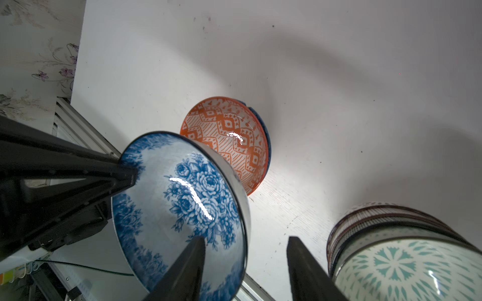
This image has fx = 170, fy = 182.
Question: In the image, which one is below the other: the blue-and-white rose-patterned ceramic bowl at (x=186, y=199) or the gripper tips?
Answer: the gripper tips

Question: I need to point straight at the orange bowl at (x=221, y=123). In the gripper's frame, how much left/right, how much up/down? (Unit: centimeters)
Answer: 2.5cm to the left, 2.5cm up

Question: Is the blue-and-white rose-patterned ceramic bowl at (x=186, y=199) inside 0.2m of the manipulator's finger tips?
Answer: yes

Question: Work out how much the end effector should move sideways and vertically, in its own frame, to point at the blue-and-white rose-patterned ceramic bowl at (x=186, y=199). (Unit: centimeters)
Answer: 5.4cm to the left, 2.3cm down

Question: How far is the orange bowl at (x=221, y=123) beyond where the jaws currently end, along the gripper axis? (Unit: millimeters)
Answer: 125mm

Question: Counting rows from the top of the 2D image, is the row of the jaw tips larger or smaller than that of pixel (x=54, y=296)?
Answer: smaller

